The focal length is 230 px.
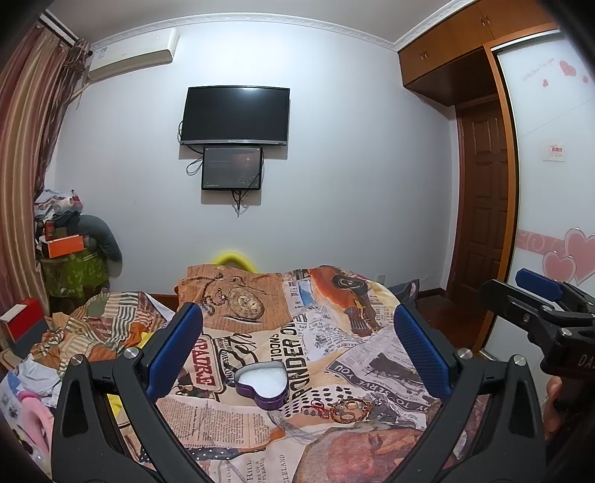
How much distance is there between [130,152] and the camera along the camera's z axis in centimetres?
125.0

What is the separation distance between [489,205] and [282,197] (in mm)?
1804

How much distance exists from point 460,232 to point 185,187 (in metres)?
2.428

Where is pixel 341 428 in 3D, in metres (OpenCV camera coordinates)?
(0.058, 0.253, 0.224)

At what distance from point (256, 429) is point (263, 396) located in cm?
6.0

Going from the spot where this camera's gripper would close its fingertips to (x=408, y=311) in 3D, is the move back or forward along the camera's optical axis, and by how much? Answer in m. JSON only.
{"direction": "back", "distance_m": 0.034}

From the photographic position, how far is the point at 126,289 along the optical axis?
140.8cm

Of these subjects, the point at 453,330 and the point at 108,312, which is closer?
the point at 108,312

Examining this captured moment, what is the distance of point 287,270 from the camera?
167.7 cm

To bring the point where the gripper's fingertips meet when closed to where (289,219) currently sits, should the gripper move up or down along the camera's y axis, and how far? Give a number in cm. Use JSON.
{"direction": "up", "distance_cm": 17.9}

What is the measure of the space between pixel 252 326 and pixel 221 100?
1.411 m

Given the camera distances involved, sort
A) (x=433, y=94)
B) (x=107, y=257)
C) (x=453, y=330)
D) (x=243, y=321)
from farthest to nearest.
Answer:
(x=433, y=94), (x=453, y=330), (x=107, y=257), (x=243, y=321)

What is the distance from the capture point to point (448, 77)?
3.948 ft

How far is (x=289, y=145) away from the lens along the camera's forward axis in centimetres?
151.5

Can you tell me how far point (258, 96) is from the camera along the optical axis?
1.328 meters

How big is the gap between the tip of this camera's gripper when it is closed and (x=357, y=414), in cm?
27.0

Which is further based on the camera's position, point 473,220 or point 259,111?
point 473,220

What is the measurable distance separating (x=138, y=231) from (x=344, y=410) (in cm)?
168.4

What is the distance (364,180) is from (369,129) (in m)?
0.428

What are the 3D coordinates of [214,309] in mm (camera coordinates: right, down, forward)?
(-259, 215, 648)

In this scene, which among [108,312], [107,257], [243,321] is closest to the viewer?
[243,321]

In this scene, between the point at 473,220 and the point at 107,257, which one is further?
the point at 473,220

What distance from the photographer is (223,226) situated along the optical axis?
4.978 ft

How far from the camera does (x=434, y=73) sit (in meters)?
1.221

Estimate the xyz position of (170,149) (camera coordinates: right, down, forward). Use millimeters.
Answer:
(-894, -632, 1330)

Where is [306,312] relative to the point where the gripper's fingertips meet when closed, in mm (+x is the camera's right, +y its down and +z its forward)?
(25, 179, 516)

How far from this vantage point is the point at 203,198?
57.15 inches
